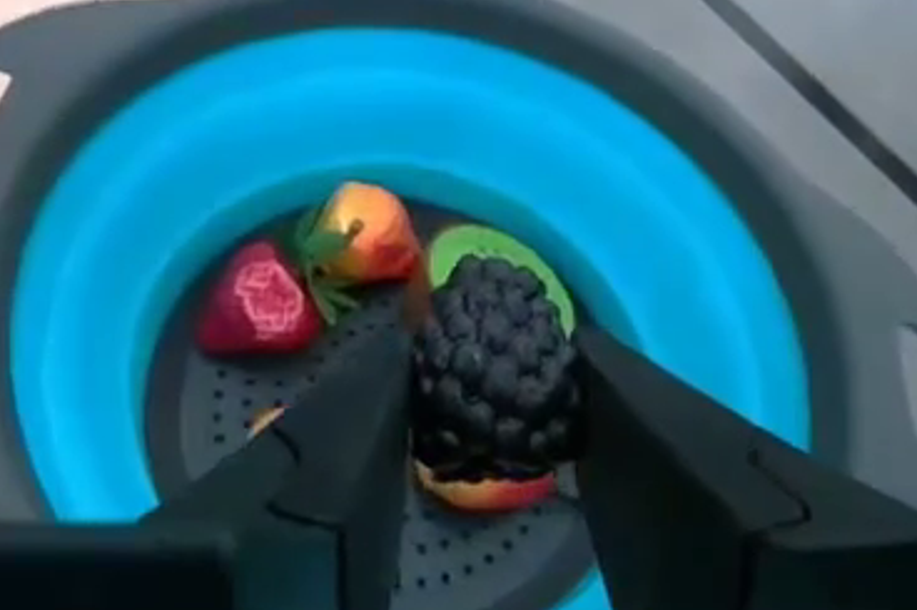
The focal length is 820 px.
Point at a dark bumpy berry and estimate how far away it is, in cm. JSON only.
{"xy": [494, 354], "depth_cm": 9.4}
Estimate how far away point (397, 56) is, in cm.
24.3
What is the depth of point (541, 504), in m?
0.23
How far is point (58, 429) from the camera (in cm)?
16.5
